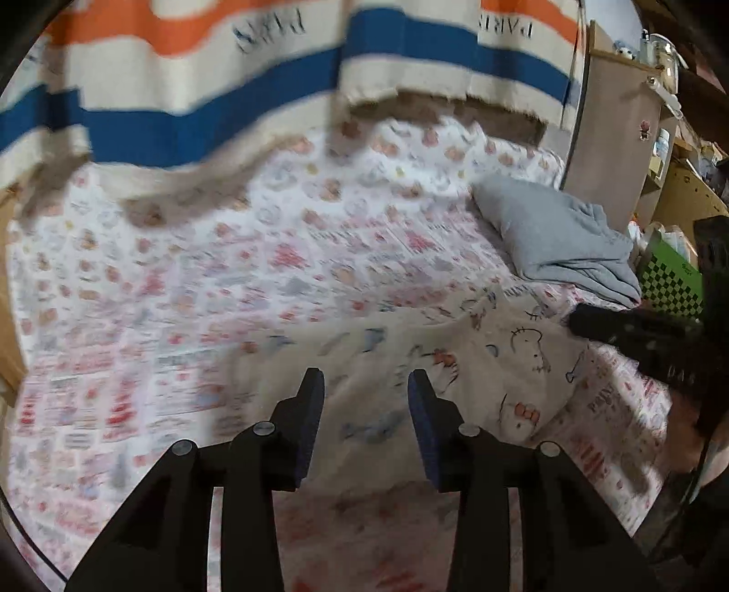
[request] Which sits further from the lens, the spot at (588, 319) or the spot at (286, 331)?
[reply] spot at (286, 331)
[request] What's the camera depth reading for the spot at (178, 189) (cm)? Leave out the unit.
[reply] 23.2
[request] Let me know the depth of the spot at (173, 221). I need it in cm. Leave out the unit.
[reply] 31.1
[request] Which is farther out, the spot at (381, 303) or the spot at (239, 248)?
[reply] spot at (239, 248)
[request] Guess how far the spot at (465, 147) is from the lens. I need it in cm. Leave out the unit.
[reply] 39.5
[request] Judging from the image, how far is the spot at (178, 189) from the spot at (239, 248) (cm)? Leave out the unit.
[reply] 11.3
